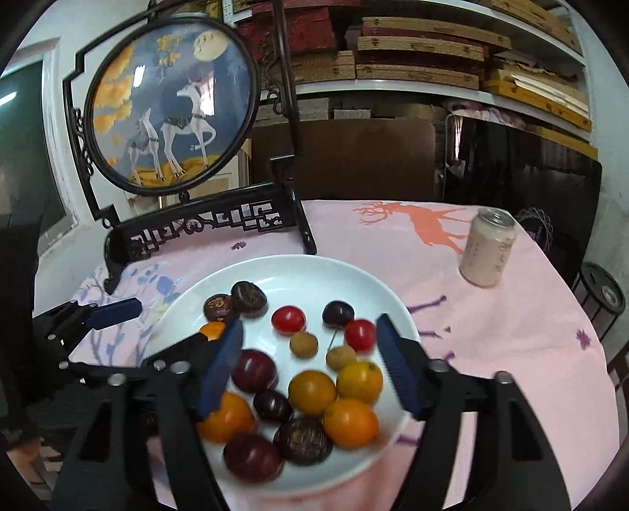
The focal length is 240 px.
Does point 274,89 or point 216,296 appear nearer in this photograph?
point 216,296

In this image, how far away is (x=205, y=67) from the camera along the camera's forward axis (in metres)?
0.246

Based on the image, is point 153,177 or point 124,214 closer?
point 153,177

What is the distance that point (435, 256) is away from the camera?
1.055ft

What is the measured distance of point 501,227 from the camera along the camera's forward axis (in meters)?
0.216

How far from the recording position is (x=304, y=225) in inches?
14.37

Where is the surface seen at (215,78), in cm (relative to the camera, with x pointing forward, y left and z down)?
(26.2, 14.0, -26.1)

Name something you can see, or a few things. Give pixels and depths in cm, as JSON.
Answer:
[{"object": "white plate", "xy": [299, 271], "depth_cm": 28.7}, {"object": "pale drink can", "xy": [488, 248], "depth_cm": 22.9}]

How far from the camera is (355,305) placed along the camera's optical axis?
0.809ft

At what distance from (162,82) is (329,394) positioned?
43.4 centimetres

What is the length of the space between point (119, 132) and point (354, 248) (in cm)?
42.3

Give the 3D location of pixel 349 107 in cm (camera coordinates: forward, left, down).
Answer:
(92.5, -17.3, -66.7)

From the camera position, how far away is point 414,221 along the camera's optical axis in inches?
16.06

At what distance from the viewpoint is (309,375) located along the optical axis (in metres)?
0.161

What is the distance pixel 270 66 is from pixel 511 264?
1.523ft

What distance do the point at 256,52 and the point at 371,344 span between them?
0.409 meters

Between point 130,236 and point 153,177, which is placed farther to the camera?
point 130,236

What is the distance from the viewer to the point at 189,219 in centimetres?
37.4
